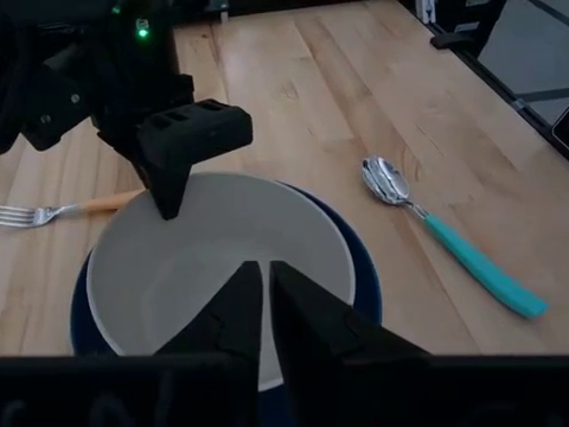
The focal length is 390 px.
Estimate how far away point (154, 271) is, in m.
0.298
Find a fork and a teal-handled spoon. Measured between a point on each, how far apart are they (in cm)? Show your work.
Fork: pixel (5, 215), depth ≈ 37.7 cm
Teal-handled spoon: pixel (387, 183), depth ≈ 36.2 cm
Difference across the image ≈ 37.2 cm
Depth difference = 37.7 - 36.2 = 1.5 cm
Total distance = √(difference across the image² + depth difference²) = √(37.2² + 1.5²) = 37.2 cm
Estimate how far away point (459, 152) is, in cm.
38.9
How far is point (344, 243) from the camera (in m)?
0.240
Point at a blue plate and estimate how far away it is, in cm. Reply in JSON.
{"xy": [85, 345], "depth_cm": 22.3}
